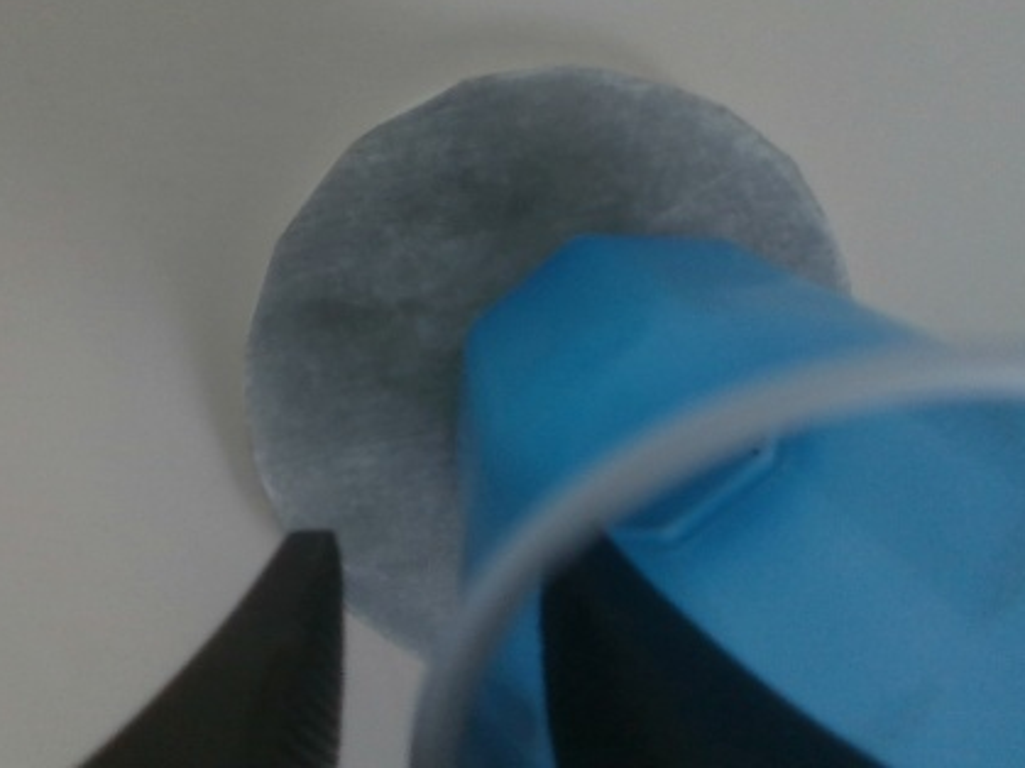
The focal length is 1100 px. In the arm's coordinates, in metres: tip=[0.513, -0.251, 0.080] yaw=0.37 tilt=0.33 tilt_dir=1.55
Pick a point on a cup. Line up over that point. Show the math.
Cup: at (810, 475)
Spot straight below the gripper: (420, 514)
Gap right in the image: about 0.056 m
Gap up in the image: about 0.002 m
Image right, in the arm's axes = (cos(yaw), sin(yaw)) = (cos(0.37), sin(0.37)) = (0.932, 0.362)
Image up, in the arm's axes = (-sin(yaw), cos(yaw)) = (-0.362, 0.932)
Move = gap right * image right + gap up * image up = 0.056 * (0.932, 0.362) + 0.002 * (-0.362, 0.932) = (0.051, 0.022) m
New position = tip + move = (0.513, -0.251) + (0.051, 0.022) = (0.564, -0.229) m
Length of the move = sqrt(0.051^2 + 0.022^2) = 0.056 m
Lined up before moving (within 0.02 m)? 0.056 >= 0.02, so no
